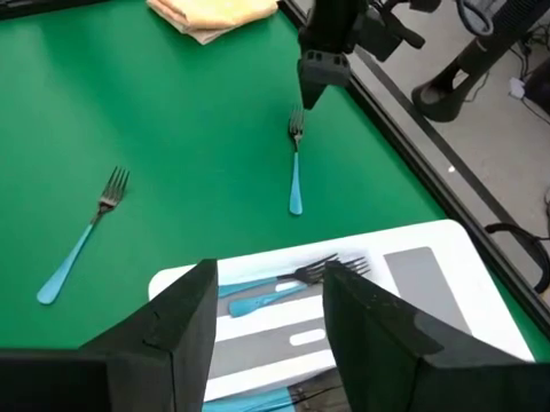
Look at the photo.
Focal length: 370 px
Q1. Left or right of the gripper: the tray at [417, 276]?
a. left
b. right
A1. b.

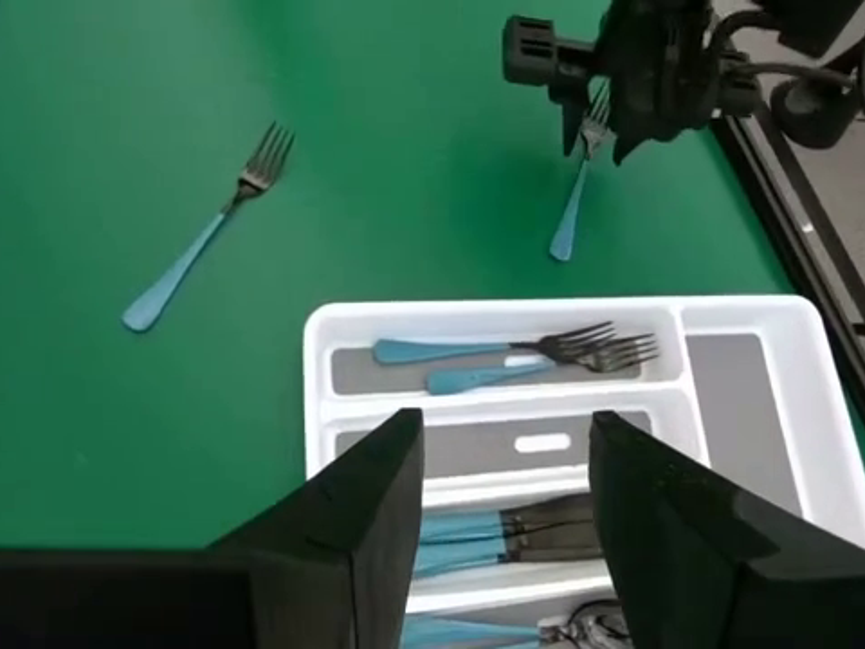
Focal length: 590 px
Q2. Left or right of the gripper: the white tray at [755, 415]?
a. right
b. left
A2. a.

